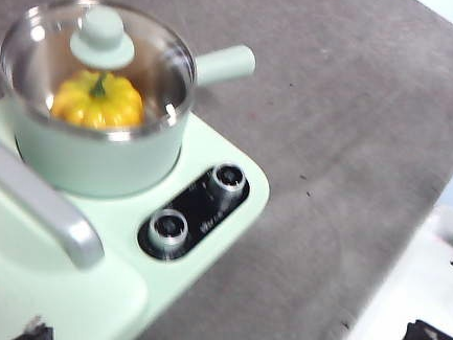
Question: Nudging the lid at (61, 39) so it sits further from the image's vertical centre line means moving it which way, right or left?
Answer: Left

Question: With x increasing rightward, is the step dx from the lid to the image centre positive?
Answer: Yes

